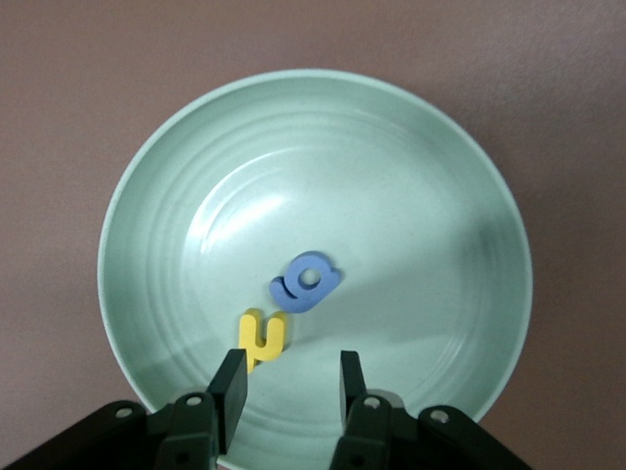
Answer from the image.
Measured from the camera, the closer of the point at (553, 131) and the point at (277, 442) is the point at (553, 131).
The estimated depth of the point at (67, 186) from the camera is 7.9 inches.
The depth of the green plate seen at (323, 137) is 7.0 inches.
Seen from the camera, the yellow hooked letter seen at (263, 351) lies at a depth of 7.7 inches.
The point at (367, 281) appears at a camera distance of 7.6 inches.
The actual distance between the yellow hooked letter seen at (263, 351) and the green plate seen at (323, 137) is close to 4.4 inches.
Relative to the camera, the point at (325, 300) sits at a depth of 7.7 inches.
